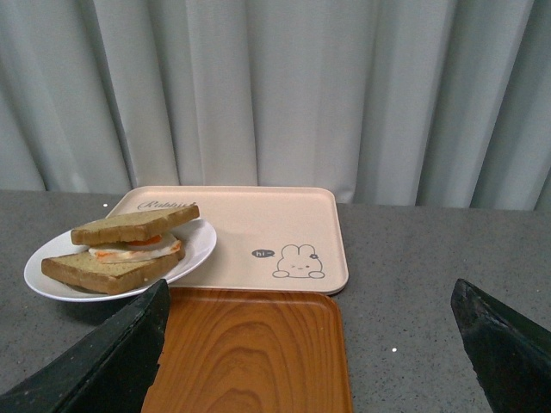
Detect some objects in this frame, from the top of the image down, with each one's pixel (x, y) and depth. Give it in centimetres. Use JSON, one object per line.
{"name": "white curtain", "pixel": [433, 102], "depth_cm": 52.9}
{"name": "white plate", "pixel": [200, 237], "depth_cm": 48.9}
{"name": "pink rectangular tray", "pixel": [269, 238], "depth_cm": 52.3}
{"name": "sandwich", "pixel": [124, 253], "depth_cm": 39.8}
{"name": "brown wooden tray", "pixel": [225, 350], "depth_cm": 35.3}

